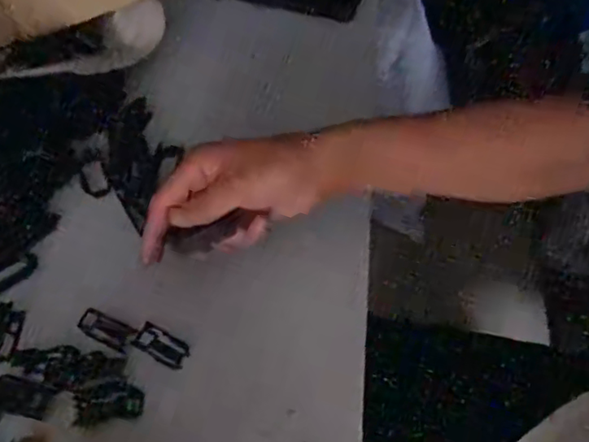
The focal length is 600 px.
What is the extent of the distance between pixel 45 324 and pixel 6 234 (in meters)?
0.090

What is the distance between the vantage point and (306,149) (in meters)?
0.416

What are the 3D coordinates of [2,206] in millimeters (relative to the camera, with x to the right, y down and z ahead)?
(-232, -11, 474)

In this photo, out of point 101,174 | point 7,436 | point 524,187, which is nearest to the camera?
point 7,436

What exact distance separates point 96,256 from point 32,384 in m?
0.101

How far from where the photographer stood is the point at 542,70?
14.10 inches

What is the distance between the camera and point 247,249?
16.51 inches

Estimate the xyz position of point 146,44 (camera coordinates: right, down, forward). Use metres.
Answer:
(-0.133, -0.159, 0.536)

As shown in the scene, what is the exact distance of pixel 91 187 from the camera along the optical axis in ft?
1.589

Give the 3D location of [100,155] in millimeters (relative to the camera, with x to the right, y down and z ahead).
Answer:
(-162, -55, 496)

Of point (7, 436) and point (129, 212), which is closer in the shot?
point (7, 436)

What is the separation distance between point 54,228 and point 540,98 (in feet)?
1.201

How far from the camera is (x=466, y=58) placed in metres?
0.370

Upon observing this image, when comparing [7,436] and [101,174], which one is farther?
[101,174]

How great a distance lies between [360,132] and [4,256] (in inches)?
11.21

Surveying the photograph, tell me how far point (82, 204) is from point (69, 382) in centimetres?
14.5

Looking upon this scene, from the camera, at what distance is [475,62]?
0.368 metres

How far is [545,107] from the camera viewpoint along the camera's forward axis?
0.379 m

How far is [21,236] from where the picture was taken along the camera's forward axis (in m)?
0.465

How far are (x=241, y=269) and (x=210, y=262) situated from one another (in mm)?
22

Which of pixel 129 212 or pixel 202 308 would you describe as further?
pixel 129 212

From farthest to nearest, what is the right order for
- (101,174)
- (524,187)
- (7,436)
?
(101,174) > (524,187) > (7,436)

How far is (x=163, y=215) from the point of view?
16.14 inches
